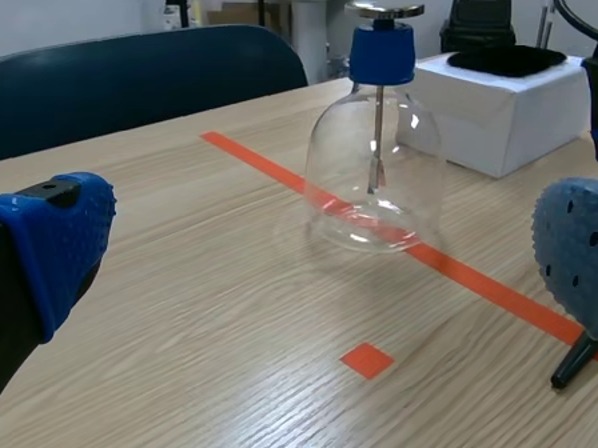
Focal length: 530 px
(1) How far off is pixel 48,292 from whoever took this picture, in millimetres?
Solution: 90mm
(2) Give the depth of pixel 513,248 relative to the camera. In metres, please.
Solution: 0.365m
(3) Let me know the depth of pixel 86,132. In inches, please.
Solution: 22.0in
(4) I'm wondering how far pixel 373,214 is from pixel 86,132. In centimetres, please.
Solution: 36.6cm
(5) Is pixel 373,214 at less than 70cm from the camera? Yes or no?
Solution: Yes
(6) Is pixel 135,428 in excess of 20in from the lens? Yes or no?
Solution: No
